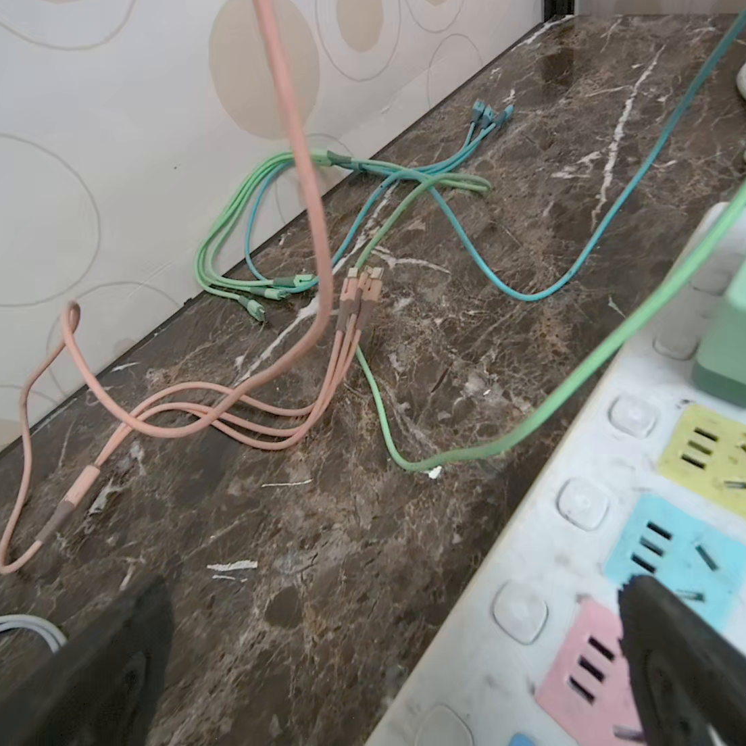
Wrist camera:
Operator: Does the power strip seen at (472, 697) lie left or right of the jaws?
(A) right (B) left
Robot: A
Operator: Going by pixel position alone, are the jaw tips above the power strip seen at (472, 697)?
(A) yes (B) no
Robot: A
